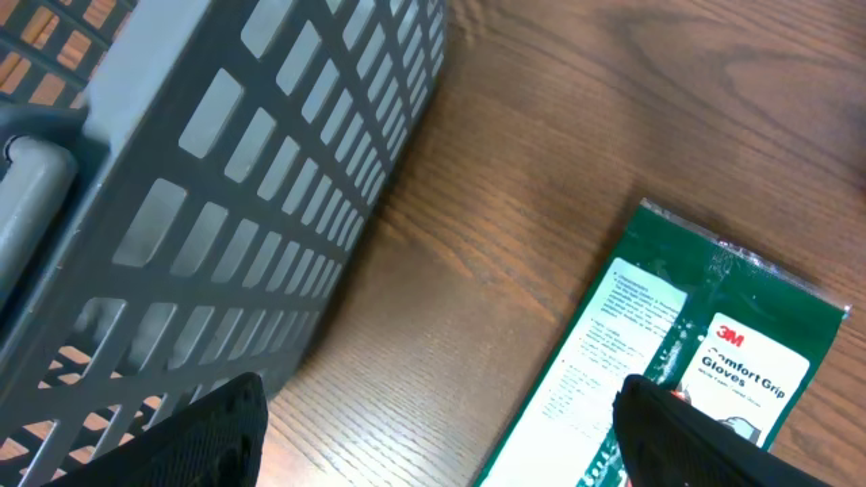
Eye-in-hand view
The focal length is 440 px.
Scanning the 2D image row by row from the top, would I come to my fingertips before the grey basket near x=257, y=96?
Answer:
No.
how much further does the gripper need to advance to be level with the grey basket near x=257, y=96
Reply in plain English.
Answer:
Looking down the gripper's axis, the fingertips are behind the grey basket near x=257, y=96 by 3.6 inches.
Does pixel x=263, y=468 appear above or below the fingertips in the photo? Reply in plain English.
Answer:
Pixel x=263, y=468 appears below the fingertips in the photo.
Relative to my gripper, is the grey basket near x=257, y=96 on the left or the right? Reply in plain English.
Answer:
To grasp the grey basket near x=257, y=96, the jaws have to slide left.
